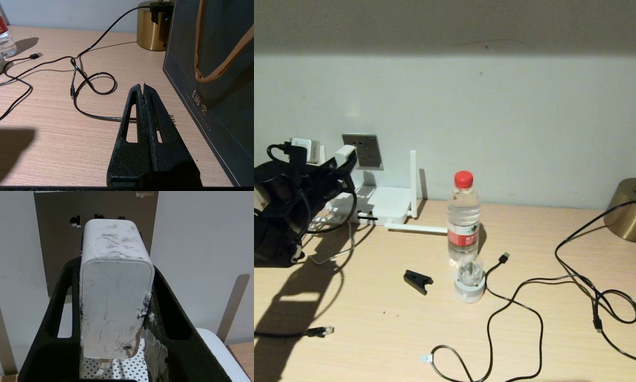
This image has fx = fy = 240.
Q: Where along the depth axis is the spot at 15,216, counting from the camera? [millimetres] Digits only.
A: 163
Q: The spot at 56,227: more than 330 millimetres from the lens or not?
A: No
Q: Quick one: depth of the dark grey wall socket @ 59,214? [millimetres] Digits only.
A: 164
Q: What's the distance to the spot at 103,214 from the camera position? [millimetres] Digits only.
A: 174
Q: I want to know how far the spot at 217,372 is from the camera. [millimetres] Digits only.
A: 78
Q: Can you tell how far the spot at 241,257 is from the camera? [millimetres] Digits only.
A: 245
